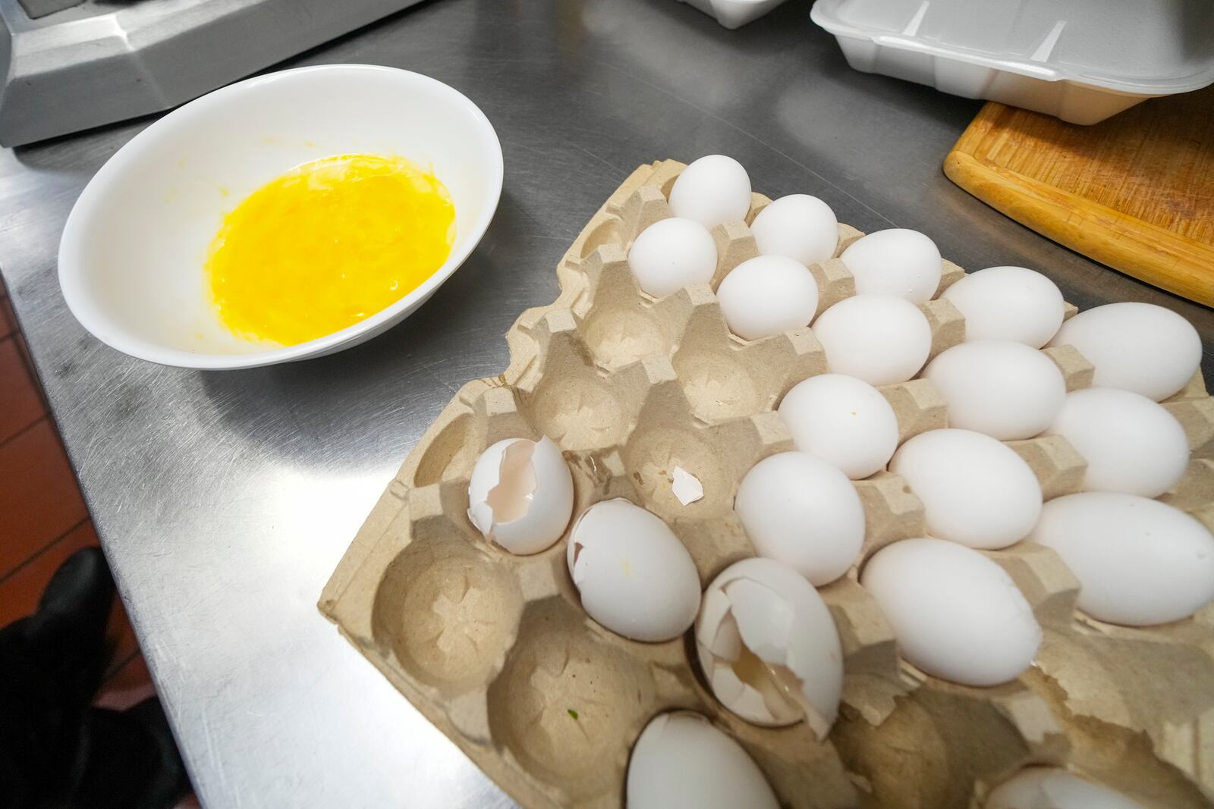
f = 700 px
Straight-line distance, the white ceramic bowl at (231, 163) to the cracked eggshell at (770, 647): 314 mm.
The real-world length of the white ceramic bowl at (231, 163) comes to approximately 196 mm.
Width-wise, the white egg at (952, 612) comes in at 36 mm.
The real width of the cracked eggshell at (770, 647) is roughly 38 mm.
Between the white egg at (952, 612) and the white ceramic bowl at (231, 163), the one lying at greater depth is the white ceramic bowl.
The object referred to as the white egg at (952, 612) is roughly 53 mm long.
